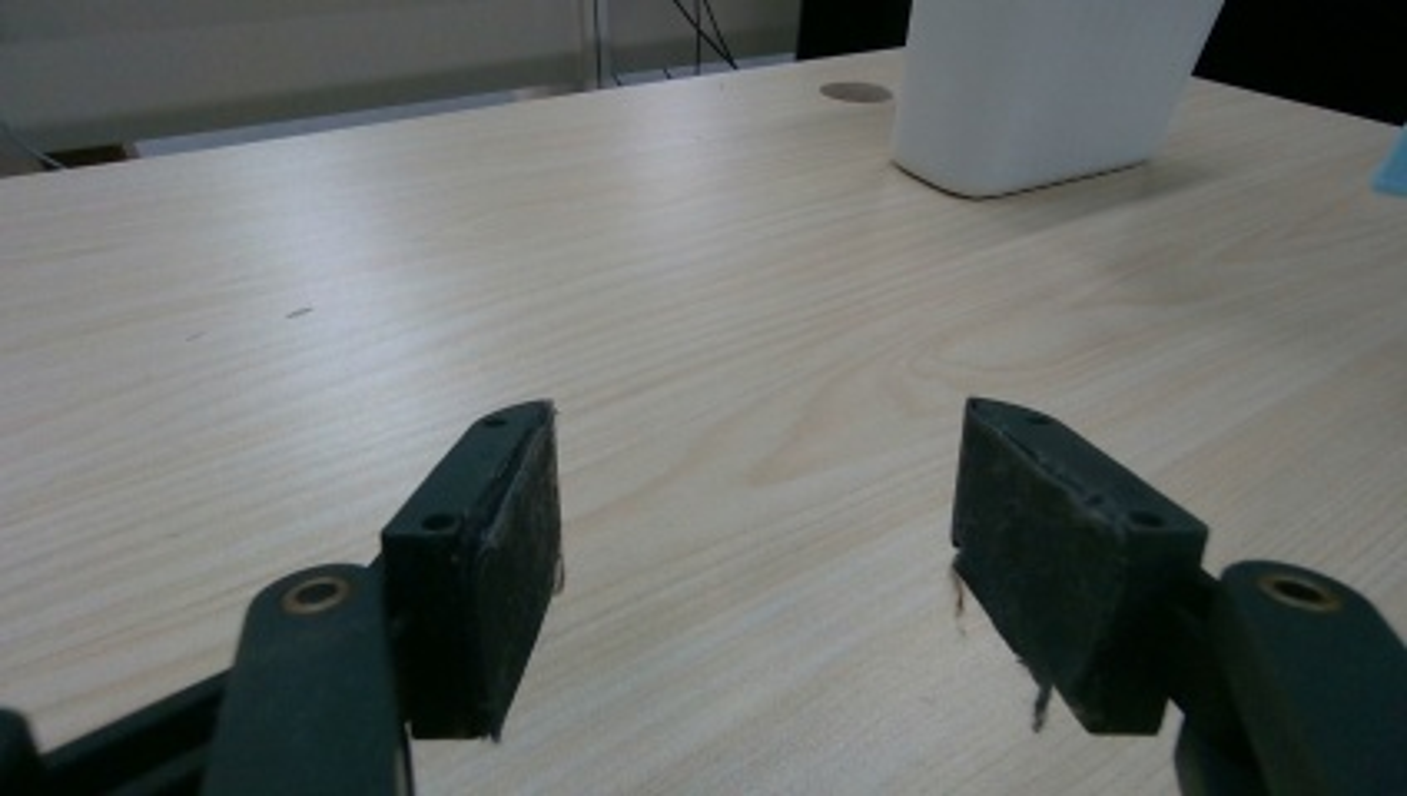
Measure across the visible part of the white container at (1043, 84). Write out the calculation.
Actual size ≈ 13.9 cm
Opposite edges: (900, 97), (1176, 97)
Size in the image = 1176 - 900 = 276 px
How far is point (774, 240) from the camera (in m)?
0.307
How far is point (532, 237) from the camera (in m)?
0.303
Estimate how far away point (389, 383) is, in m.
0.222
